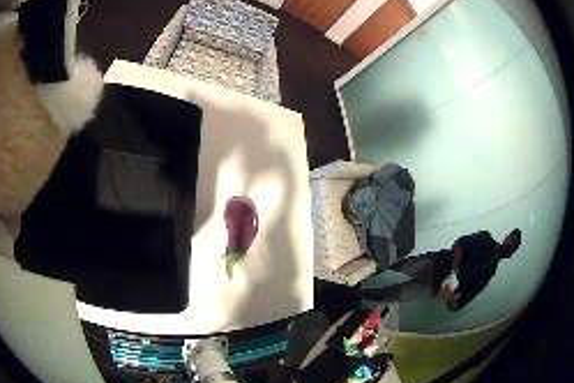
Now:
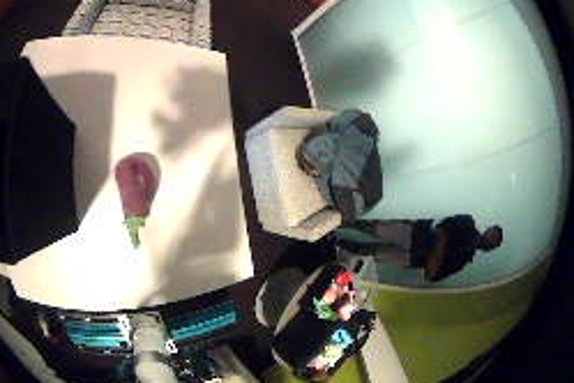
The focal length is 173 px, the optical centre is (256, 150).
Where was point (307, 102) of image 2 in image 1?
[347, 154]
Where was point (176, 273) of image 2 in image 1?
[252, 303]
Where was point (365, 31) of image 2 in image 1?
[402, 86]
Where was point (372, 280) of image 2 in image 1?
[393, 328]
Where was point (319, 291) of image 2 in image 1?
[347, 332]
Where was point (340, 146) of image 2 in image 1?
[380, 199]
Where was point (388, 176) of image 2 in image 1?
[419, 228]
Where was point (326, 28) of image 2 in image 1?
[366, 82]
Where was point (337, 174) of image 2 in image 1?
[376, 225]
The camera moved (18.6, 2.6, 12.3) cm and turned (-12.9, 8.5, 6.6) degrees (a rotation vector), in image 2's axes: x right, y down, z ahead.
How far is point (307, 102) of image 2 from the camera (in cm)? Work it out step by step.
In image 1: (347, 154)
Lens distortion: too large to triangulate
Depth by eye ≈ 214.4 cm
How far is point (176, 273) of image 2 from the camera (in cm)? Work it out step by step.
In image 1: (252, 303)
Lens distortion: too large to triangulate
Depth by eye ≈ 37.0 cm
